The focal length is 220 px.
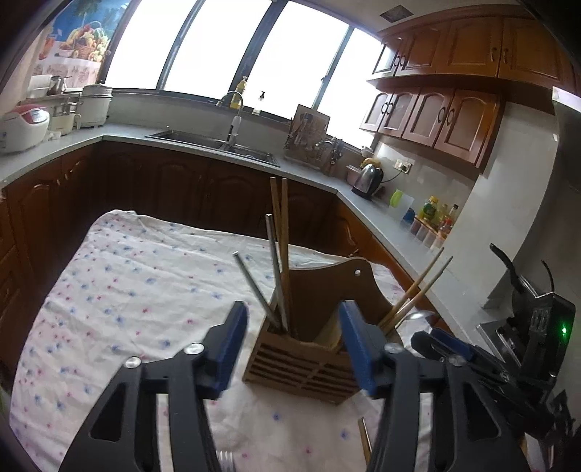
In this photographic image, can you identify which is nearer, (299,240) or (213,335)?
(213,335)

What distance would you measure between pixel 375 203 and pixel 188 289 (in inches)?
52.39

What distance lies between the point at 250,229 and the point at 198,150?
550mm

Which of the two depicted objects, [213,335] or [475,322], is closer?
[213,335]

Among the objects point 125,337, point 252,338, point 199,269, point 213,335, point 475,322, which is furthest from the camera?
point 475,322

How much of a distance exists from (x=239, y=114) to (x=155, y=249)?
133.5 cm

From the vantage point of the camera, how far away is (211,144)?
49.43 inches

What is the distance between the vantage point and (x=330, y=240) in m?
1.239

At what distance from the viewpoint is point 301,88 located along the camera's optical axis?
1.513 m

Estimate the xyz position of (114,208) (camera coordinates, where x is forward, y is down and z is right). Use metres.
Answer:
(1.014, -0.241, -1.082)

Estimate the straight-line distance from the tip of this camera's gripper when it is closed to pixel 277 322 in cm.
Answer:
6.8

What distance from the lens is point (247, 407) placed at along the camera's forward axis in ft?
0.701

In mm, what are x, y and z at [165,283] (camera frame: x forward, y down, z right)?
(323, 57, -213)

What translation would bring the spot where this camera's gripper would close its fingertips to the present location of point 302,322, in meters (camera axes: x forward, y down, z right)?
(0.123, 0.053, 0.010)

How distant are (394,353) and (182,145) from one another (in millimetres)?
1212

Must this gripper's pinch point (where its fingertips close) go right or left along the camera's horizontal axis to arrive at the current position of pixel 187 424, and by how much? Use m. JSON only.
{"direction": "left", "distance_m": 0.030}

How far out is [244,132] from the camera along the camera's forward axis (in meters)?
1.497

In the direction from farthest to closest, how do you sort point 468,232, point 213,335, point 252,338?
1. point 468,232
2. point 252,338
3. point 213,335

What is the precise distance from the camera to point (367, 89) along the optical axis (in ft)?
5.126

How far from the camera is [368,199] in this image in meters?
1.373

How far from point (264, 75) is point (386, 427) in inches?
78.22

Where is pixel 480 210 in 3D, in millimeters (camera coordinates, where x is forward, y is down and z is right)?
(699, -165, 797)

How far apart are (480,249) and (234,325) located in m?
0.985

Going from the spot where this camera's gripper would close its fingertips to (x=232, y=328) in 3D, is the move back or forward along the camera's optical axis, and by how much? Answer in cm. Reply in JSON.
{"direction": "back", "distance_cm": 3.8}

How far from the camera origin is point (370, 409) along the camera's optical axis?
0.256 m

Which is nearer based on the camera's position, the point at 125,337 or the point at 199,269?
the point at 125,337

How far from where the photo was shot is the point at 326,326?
0.249 meters
